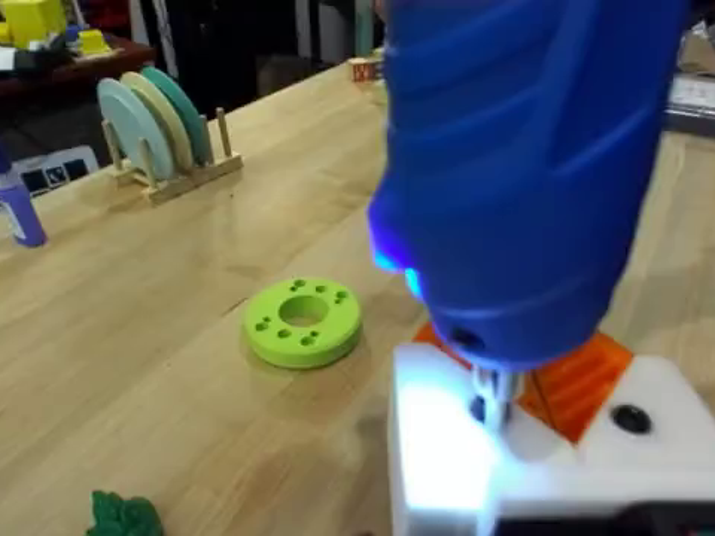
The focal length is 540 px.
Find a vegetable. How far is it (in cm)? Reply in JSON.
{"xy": [124, 512], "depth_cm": 27.6}
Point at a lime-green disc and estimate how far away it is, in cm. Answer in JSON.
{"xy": [303, 323], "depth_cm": 42.8}
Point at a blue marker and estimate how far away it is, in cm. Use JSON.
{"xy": [17, 201], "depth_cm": 49.8}
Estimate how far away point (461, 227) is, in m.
0.104
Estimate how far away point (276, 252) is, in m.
0.514
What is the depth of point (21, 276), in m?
0.486
